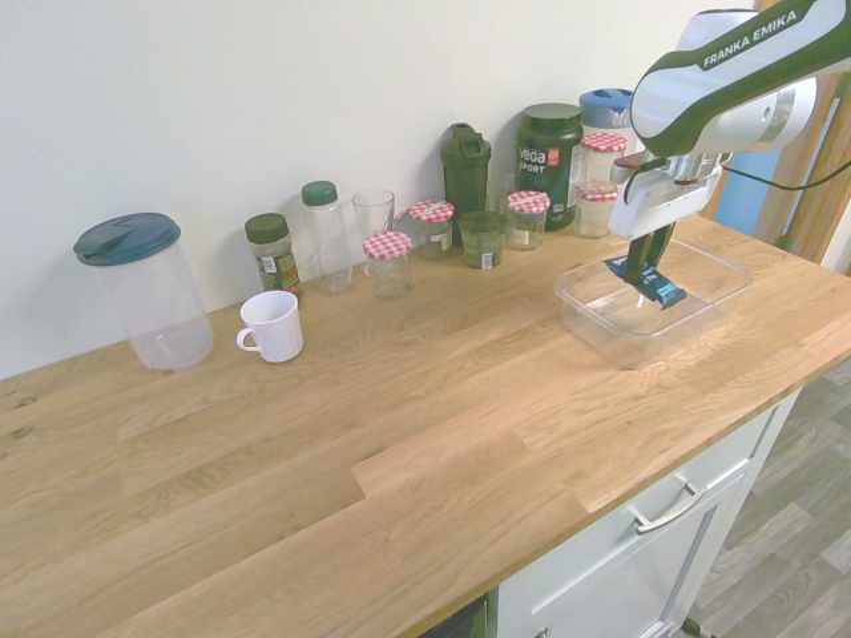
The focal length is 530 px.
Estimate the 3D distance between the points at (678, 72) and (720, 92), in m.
0.053
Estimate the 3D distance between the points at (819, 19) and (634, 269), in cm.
40.1
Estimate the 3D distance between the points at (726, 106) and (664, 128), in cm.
5.9
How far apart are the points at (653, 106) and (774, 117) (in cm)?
11.8
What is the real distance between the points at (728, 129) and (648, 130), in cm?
7.3
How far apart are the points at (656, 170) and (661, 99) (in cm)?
15.4
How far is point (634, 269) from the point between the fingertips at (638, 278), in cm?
3.4
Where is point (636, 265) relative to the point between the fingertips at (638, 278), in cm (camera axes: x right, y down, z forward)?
-1.7, -1.6, -3.3
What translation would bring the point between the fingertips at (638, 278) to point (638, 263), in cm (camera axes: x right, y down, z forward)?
-1.5, -1.8, -3.8
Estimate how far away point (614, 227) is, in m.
0.667
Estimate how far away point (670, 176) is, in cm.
65.5
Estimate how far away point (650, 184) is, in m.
0.632
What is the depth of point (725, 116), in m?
0.500
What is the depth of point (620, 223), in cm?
65.9
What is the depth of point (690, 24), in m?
0.586
